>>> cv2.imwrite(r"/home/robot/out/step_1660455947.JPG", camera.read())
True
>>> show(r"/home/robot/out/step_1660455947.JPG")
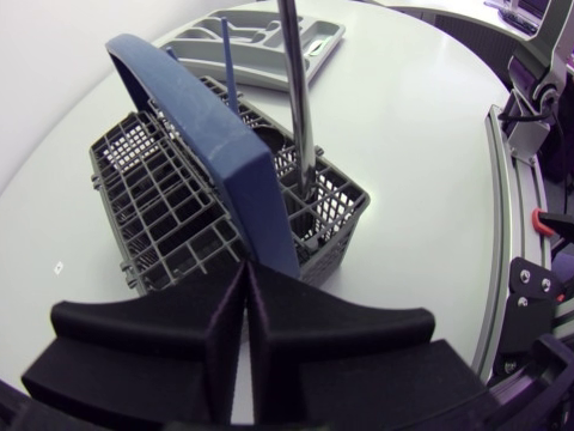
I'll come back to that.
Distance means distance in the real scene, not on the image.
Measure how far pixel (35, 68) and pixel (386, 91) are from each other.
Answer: 76.0 cm.
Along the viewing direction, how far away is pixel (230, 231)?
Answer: 17.5 cm.
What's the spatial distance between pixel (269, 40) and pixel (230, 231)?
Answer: 44.1 cm.
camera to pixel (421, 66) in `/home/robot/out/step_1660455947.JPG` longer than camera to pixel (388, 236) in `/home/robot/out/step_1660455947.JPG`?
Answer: Yes.
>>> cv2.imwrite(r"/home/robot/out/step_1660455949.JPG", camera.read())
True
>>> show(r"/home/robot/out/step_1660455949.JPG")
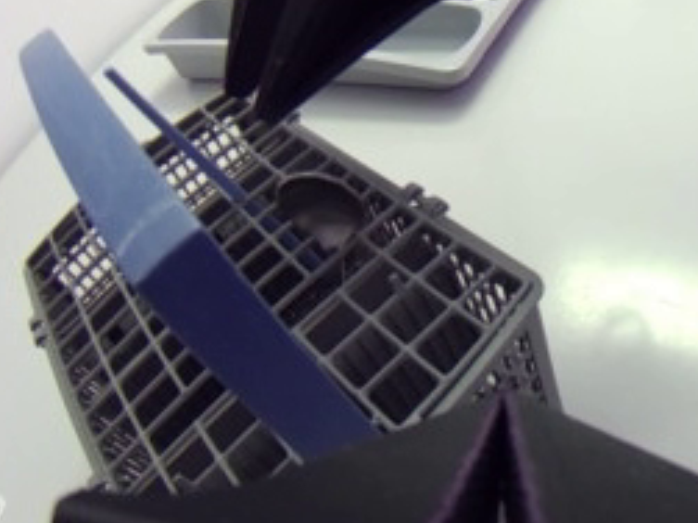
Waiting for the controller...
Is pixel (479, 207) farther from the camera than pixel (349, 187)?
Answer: Yes.
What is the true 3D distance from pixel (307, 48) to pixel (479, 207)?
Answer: 20.2 cm.
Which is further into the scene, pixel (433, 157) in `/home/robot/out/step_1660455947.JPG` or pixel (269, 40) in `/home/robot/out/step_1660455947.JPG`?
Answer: Pixel (269, 40) in `/home/robot/out/step_1660455947.JPG`.
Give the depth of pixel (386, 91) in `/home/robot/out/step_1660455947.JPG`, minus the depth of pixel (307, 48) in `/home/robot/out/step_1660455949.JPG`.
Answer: 20.9 cm.
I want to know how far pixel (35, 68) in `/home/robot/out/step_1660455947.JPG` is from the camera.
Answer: 34.8 cm.
